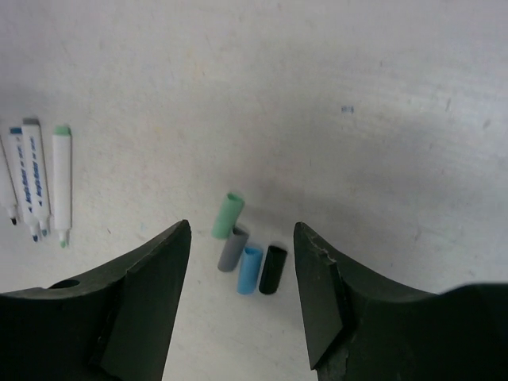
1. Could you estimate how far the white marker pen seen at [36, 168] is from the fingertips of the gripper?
Approximately 243 millimeters.
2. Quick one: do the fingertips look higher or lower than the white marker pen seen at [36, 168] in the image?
Lower.
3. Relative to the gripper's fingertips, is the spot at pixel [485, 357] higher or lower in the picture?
Lower.
